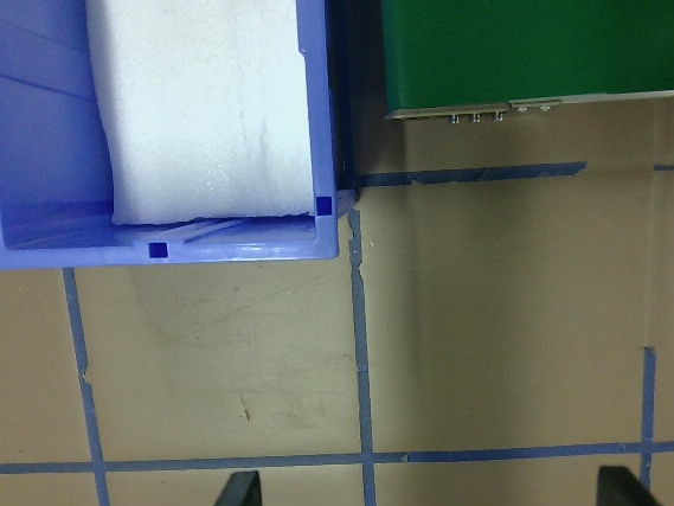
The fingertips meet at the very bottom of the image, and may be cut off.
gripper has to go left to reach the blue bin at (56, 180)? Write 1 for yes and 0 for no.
1

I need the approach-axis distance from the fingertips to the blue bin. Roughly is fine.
approximately 8 inches

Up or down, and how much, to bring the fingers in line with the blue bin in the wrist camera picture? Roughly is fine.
4 inches up

